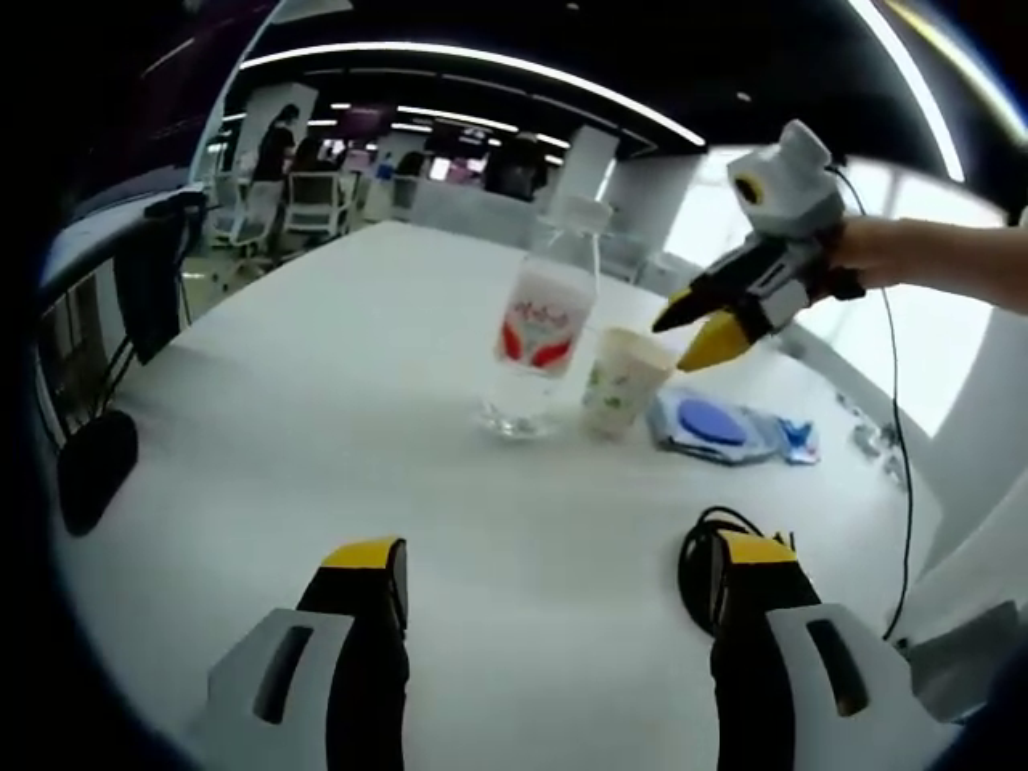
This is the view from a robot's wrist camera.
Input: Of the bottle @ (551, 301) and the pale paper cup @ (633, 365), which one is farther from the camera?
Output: The pale paper cup.
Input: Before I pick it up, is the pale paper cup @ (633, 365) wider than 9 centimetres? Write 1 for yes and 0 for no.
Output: 0
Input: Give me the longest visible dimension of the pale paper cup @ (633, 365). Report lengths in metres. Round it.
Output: 0.10 metres.
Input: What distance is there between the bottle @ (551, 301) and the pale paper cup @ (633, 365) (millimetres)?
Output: 93 millimetres.
